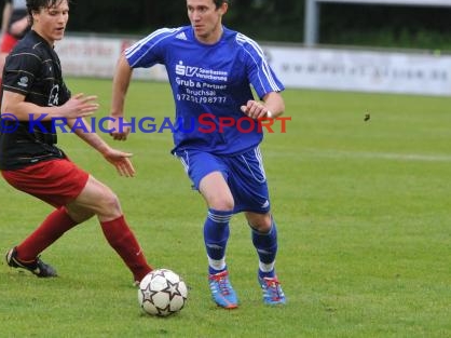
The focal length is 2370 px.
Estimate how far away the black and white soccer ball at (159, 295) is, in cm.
1240.6
